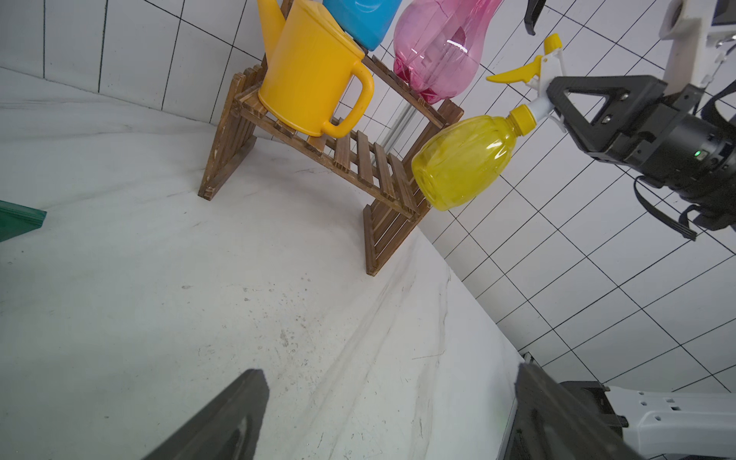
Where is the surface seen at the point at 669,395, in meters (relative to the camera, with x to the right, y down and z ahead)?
(0.384, 0.205, 0.343)

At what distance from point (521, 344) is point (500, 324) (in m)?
0.063

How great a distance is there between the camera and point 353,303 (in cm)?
40.0

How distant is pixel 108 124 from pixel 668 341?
1027mm

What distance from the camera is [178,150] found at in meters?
0.385

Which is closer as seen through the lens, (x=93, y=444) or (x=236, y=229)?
(x=93, y=444)

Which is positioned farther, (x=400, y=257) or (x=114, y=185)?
(x=400, y=257)

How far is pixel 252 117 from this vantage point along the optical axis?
0.988 feet

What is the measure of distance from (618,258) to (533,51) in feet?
1.650

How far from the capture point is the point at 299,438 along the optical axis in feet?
0.789

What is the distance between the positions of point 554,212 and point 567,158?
4.78 inches

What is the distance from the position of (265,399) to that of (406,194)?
37.2 centimetres

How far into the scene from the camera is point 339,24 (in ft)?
1.052

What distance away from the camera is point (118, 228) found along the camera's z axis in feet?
0.863

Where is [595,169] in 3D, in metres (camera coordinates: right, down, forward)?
(0.484, -0.131, 0.583)

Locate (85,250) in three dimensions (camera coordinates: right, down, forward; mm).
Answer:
(-268, 16, 234)

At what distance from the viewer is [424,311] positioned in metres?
0.508

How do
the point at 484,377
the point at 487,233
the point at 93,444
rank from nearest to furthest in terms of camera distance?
the point at 93,444 < the point at 484,377 < the point at 487,233

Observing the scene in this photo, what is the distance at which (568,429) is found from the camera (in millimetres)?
66

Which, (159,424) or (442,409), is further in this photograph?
(442,409)

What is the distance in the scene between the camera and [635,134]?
0.729ft

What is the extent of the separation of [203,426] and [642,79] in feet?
1.152

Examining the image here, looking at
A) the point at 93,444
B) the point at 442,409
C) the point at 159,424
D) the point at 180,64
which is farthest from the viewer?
the point at 180,64
